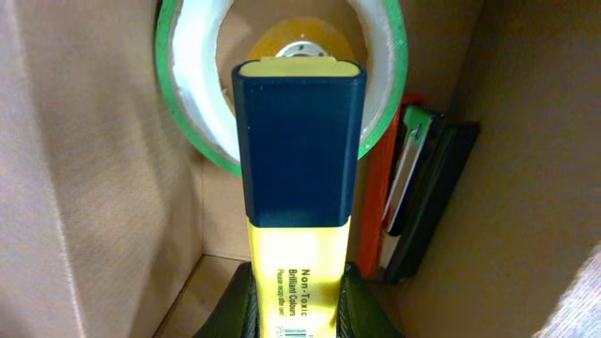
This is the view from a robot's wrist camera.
* **can see the smaller amber roll:** YES
* **highlighter (x, y):** (299, 141)
